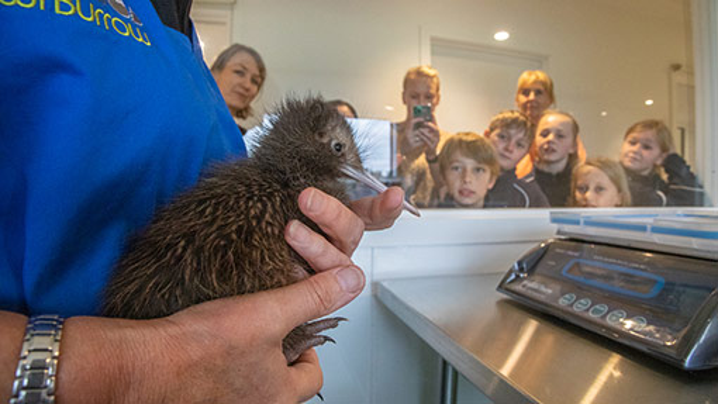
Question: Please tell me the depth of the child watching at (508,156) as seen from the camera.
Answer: 5.9 feet

